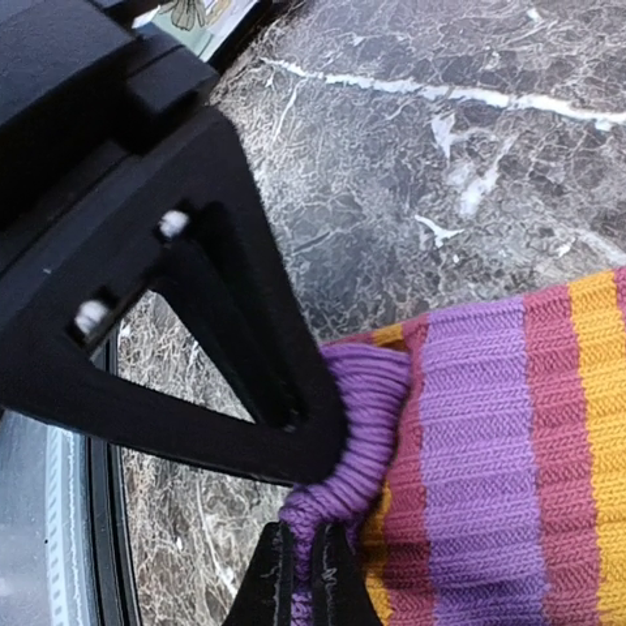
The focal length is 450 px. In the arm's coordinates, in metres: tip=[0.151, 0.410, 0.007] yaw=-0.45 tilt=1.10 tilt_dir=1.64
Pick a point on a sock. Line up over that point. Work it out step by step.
Sock: at (553, 489)
Spot straight below the gripper: (339, 537)
Offset right in the picture ≈ 0.055 m
Offset up in the picture ≈ 0.008 m
Picture right, in the arm's axes = (cos(yaw), sin(yaw)) = (cos(-0.45), sin(-0.45)) = (0.900, -0.435)
Picture up, in the arm's axes = (-sin(yaw), cos(yaw)) = (0.435, 0.900)
Move = offset right × picture right + offset up × picture up = 0.055 × (0.900, -0.435) + 0.008 × (0.435, 0.900) = (0.053, -0.017) m
Goal = tip + move = (0.151, 0.410) + (0.053, -0.017) = (0.204, 0.393) m
Distance to move = √(0.053² + (-0.017)²) = 0.056 m
Lined up already (within 0.02 m)? 0.056 ≥ 0.02, so no
